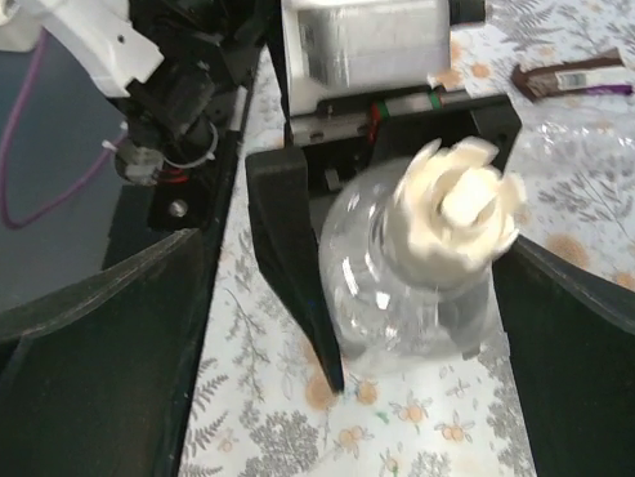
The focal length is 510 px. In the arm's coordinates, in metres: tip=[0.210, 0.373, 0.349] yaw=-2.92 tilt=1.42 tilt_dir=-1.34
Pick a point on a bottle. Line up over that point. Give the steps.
Bottle: at (416, 231)
Where the gripper would land: (345, 241)
Error right in the image ≈ 0.021 m
Error up in the image ≈ -0.009 m
Image right, in the arm's axes = (cos(yaw), sin(yaw)) = (cos(-2.92), sin(-2.92)) = (-0.976, -0.220)
Image up, in the arm's axes = (-sin(yaw), cos(yaw)) = (0.220, -0.976)
Move = error right · image right + error up · image up = 0.021 · (-0.976, -0.220) + (-0.009) · (0.220, -0.976) = (-0.022, 0.004) m
New position = tip + move = (0.210, 0.373) + (-0.022, 0.004) = (0.188, 0.377) m
Length of the move = √((-0.022)² + 0.004²) = 0.022 m
Lined up before the move (within 0.02 m)? 0.022 ≥ 0.02, so no
